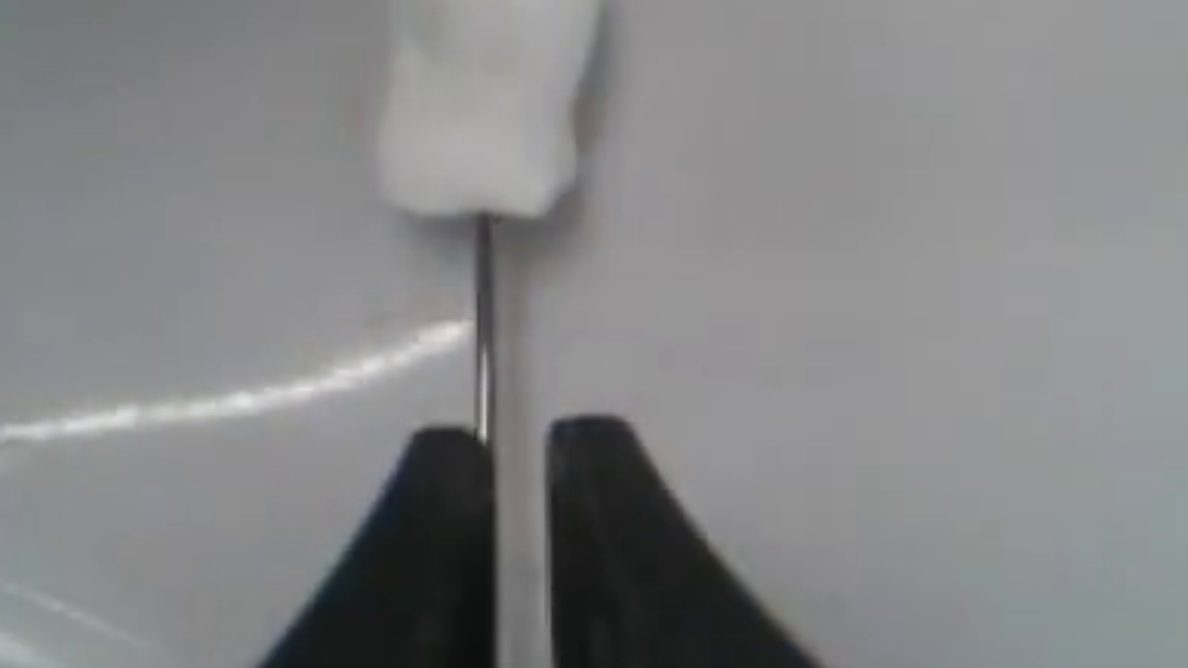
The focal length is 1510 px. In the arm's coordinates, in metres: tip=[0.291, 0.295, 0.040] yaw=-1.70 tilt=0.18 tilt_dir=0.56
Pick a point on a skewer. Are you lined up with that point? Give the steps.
Skewer: pixel (484, 334)
Spot straight below the gripper: (564, 337)
Error right in the image ≈ -0.009 m
Error up in the image ≈ 0.001 m
Image right, in the arm's axes = (cos(yaw), sin(yaw)) = (cos(-1.70), sin(-1.70)) = (-0.129, -0.992)
Image up, in the arm's axes = (-sin(yaw), cos(yaw)) = (0.992, -0.129)
Move = error right · image right + error up · image up = -0.009 · (-0.129, -0.992) + 0.001 · (0.992, -0.129) = (0.002, 0.009) m
New position = tip + move = (0.291, 0.295) + (0.002, 0.009) = (0.293, 0.304) m
Length of the move = √(0.002² + 0.009²) = 0.009 m
Lined up (within 0.02 m)? 0.009 < 0.02, so yes
